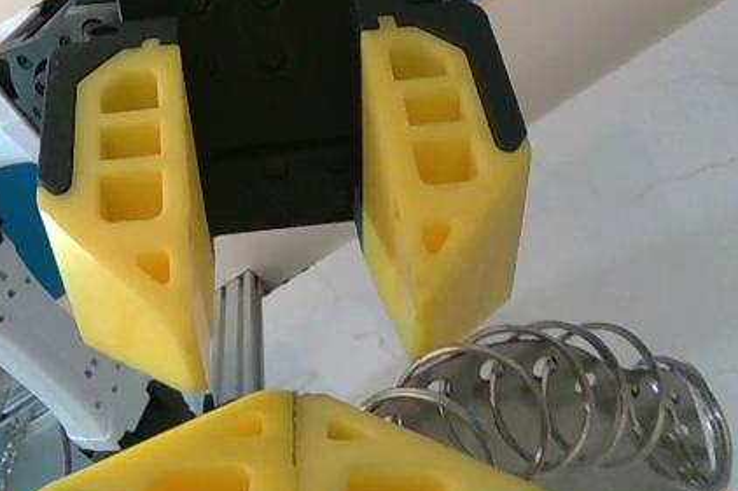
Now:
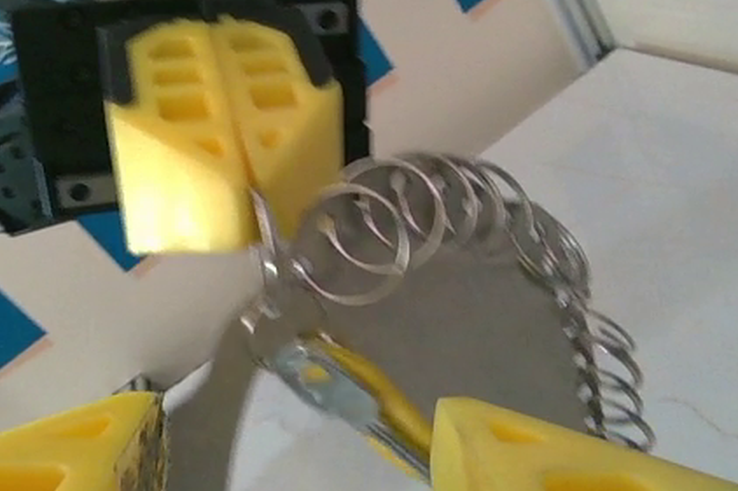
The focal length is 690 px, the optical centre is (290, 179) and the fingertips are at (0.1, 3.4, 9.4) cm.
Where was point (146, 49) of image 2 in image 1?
[99, 95]
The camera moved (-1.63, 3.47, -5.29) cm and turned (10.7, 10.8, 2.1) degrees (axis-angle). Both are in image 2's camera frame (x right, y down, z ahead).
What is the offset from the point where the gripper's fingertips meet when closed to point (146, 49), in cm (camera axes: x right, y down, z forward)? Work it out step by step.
Match in image 1: (99, 95)
Lens distortion: small
With the camera's turn undone = (99, 95) rotated by (-10.7, -10.8, -2.1) degrees = (-50, 233)
Parallax in x = -50 - 146 = -196 px
Pixels from centre = -50 - 290 = -340 px
Depth = (focal length * move right - pixels from centre * move ahead) / parallax = (690 * (-1.63) - (-340) * (-5.29)) / (-196) = (-1124.7 - 1798.6) / (-196) = -2923.3 / (-196) = 14.9 cm
Right of the camera = (x - centre x) * depth / focal length = (146 - 290) * 14.9 / 690 = -3.1 cm
Down from the camera = (y - centre y) * depth / focal length = (49 - 179) * 14.9 / 690 = -2.8 cm
From the fingertips = (right, down, depth) - fingertips = (-3.1, -2.8, 14.9) - (0.1, 3.4, 9.4) = (-3.2, -6.2, 5.5) cm
Would the fingertips close on that exact spot? no
